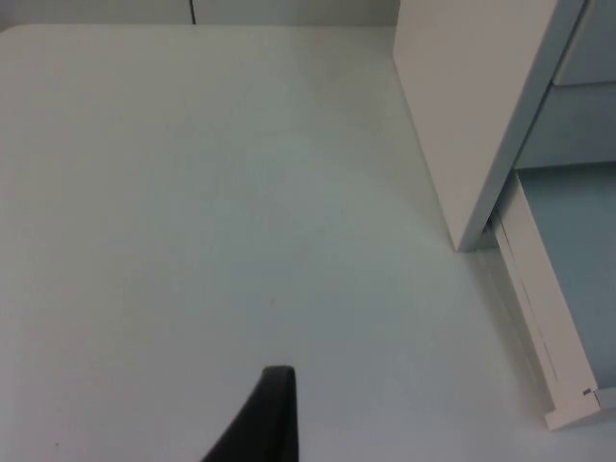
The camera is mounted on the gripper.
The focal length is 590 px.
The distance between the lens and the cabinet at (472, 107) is 428 millimeters.
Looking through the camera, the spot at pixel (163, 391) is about 411 millimeters away.
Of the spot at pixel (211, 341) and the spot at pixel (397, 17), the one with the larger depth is the spot at pixel (397, 17).
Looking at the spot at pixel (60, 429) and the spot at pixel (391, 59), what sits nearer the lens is the spot at pixel (60, 429).
